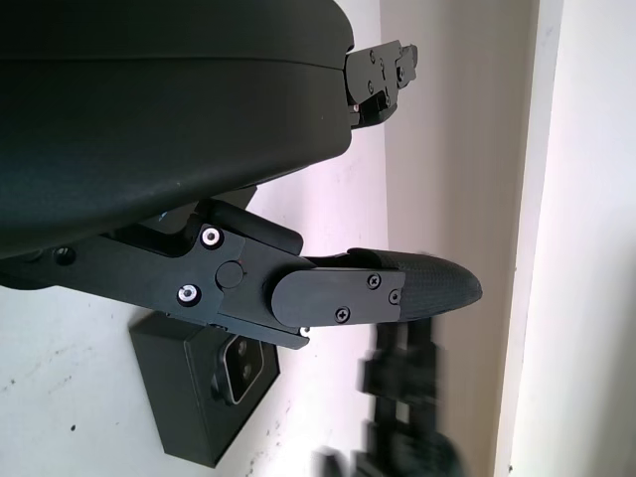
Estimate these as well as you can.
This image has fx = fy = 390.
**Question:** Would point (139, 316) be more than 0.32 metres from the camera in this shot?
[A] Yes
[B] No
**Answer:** [B]

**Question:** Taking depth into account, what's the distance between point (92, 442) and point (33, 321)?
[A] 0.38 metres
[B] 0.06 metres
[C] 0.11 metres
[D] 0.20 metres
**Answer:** [B]

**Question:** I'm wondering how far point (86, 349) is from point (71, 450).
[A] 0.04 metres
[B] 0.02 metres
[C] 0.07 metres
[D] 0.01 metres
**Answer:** [A]

